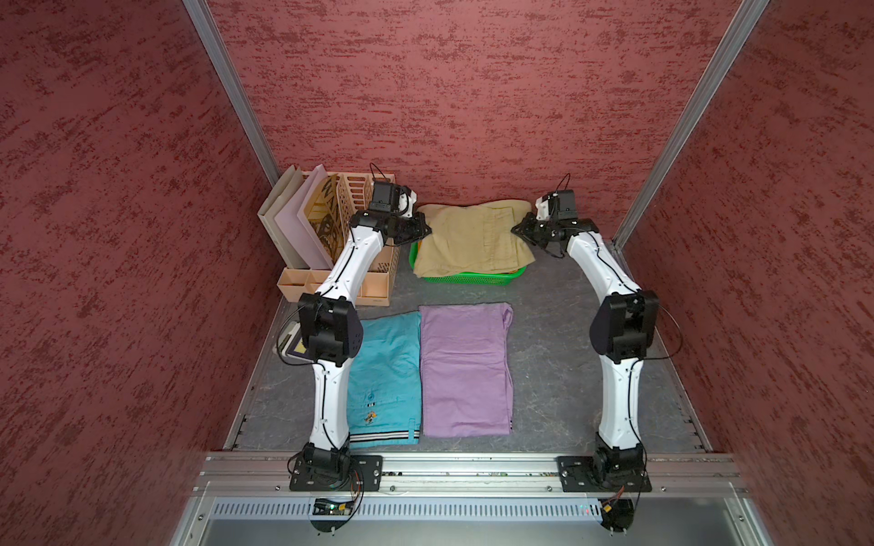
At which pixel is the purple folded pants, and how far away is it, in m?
(467, 366), 0.912 m
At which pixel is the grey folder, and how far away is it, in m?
(267, 214), 0.868 m
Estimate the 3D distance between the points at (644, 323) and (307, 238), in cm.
83.5
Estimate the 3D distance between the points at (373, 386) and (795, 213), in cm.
98.8
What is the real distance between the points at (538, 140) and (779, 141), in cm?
51.6
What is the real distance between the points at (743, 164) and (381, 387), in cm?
101.7
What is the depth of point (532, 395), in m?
0.875
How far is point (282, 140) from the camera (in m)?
0.963
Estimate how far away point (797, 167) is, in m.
0.638
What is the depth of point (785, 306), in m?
0.657
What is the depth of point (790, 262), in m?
0.649
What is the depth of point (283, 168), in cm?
102.7
